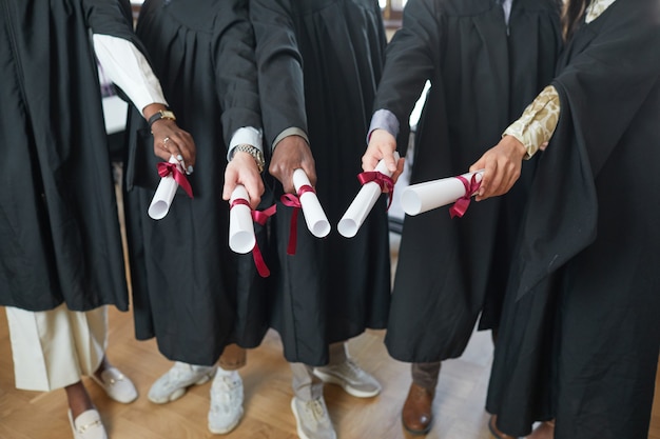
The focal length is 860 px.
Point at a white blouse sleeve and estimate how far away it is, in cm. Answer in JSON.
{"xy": [129, 70], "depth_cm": 230.3}
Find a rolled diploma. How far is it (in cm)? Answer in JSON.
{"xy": [433, 194], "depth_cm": 187.3}
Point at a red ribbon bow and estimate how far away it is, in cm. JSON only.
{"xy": [260, 221], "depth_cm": 200.9}
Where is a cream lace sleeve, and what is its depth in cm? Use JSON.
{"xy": [537, 121], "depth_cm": 210.1}
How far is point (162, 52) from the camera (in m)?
2.48
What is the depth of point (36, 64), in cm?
242.8
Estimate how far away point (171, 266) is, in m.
2.67
